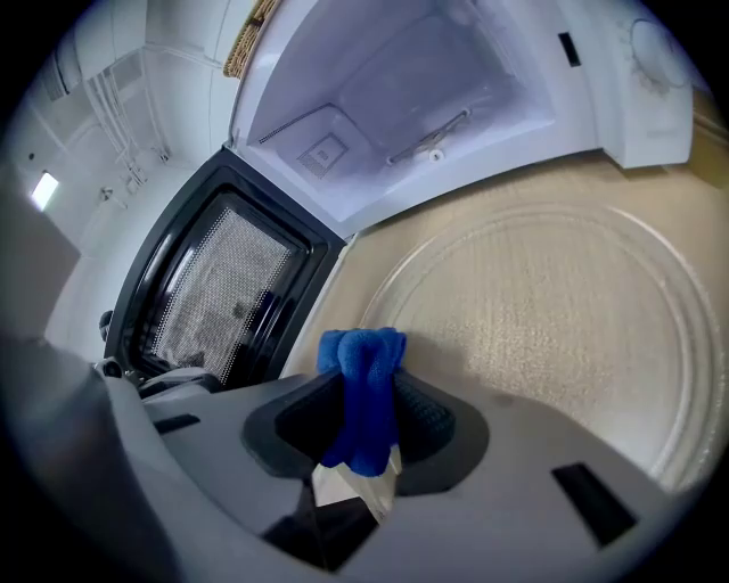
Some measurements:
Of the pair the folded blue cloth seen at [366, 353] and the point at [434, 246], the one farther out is the point at [434, 246].
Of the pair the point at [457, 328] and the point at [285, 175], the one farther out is the point at [285, 175].
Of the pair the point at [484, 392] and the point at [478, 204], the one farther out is the point at [478, 204].
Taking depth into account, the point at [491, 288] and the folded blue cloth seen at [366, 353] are 9 centimetres apart.
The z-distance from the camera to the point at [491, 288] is 10 centimetres.
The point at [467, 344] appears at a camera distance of 10 centimetres.
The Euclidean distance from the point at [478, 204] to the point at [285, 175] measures 24 centimetres.
